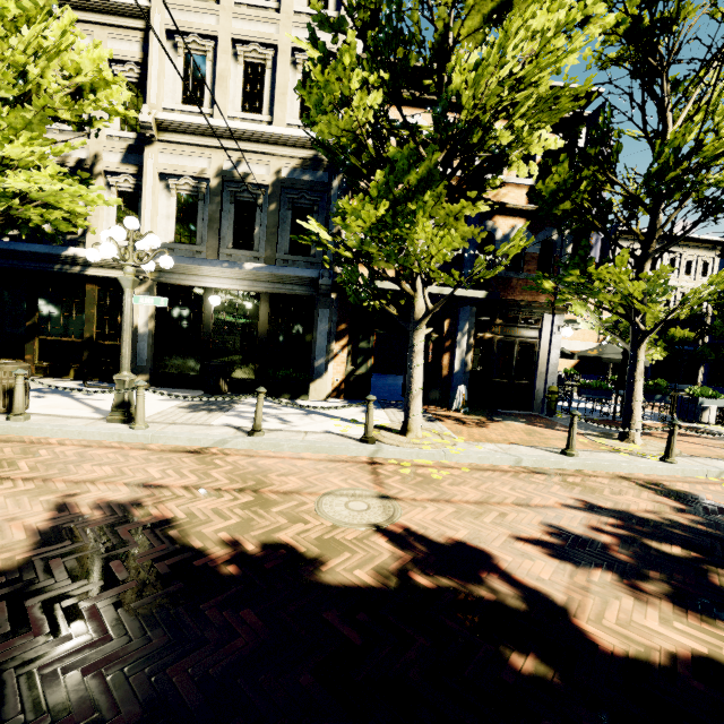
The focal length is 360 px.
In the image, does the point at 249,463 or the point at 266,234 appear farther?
the point at 266,234

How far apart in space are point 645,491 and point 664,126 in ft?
25.2

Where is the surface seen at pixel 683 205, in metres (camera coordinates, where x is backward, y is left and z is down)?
(-6.66, -5.92, -2.88)

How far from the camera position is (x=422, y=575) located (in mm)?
3176

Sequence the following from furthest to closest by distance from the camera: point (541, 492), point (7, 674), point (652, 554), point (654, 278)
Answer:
point (654, 278) → point (541, 492) → point (652, 554) → point (7, 674)

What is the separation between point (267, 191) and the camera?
406 inches

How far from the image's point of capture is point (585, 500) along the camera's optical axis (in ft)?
16.9

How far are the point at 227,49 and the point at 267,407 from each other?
9.74 m

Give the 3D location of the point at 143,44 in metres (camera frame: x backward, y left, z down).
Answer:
(-10.00, 6.05, -8.77)

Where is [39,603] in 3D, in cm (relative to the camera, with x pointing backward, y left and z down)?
(-251, 224, 168)

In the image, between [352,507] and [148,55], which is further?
[148,55]

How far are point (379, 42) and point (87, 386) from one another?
10.3 meters

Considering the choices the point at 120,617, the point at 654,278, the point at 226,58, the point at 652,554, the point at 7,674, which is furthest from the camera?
the point at 654,278

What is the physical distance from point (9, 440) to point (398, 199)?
24.0 ft

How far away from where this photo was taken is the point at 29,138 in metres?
6.06

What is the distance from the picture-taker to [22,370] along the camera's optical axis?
6.13 meters

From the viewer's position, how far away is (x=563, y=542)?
12.9 ft

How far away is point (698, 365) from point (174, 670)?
4476 centimetres

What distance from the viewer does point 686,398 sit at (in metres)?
12.2

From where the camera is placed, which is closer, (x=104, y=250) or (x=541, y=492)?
(x=541, y=492)

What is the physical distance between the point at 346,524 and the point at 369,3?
7071 mm

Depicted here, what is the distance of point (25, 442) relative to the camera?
5.55 m

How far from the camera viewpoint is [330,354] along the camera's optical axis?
10844mm
